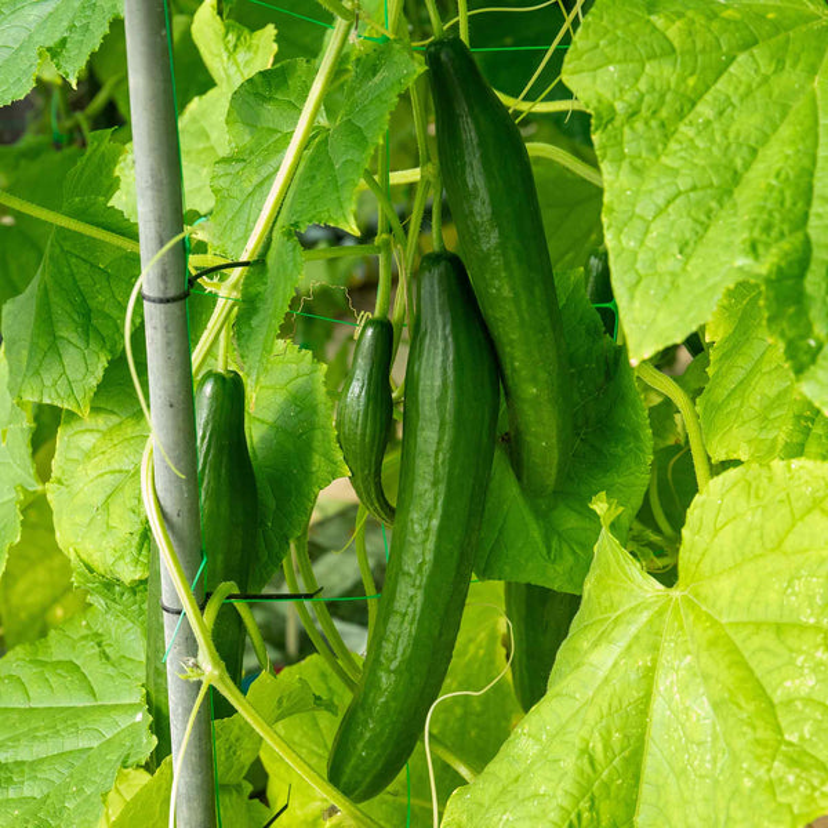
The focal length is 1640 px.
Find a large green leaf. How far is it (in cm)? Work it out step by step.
Position in the image: (588, 467)
Endpoints: (533, 583), (580, 273)
Size in pixels = √((580 − 533)² + (583 − 273)²) = 314 px
Actual size ≈ 16.1 cm
Distance = focal length × actual size / size in pixels = 1640 × 16.1 / 314 = 84.1 cm
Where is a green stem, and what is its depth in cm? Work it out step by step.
Position in the image: (276, 188)
Endpoints: (196, 373), (348, 22)
Size in pixels = √((348 − 196)² + (373 − 22)²) = 382 px
Actual size ≈ 16.8 cm
Distance = focal length × actual size / size in pixels = 1640 × 16.8 / 382 = 72.1 cm
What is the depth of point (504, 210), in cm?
73.4
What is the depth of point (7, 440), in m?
1.03
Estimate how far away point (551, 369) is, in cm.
75.9
